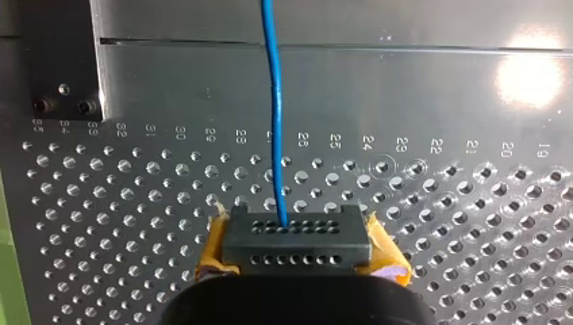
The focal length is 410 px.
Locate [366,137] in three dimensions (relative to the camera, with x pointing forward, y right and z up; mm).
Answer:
(249, 48, 22)

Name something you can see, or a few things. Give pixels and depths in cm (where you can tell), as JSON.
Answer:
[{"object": "perforated table", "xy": [473, 224], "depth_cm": 25.7}, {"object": "blue cable", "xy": [273, 102]}]

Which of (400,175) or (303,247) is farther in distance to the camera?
(400,175)

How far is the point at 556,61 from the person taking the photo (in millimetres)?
223

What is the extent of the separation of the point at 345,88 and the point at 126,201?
0.17 meters

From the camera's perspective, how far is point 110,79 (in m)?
0.26

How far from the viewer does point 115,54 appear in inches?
10.03

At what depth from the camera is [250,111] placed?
0.25 metres

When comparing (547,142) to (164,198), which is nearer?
(547,142)

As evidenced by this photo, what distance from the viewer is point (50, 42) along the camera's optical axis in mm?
254

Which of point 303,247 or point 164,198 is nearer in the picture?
point 303,247

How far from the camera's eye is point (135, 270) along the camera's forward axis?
11.96 inches

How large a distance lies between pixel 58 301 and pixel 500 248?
0.32 metres

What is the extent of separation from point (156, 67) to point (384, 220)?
0.17m

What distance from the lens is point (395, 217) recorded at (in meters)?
0.26

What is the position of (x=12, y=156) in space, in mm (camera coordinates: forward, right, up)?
(286, -193, 12)

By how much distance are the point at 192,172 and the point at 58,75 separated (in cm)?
10.3

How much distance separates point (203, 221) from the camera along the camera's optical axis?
0.28 metres
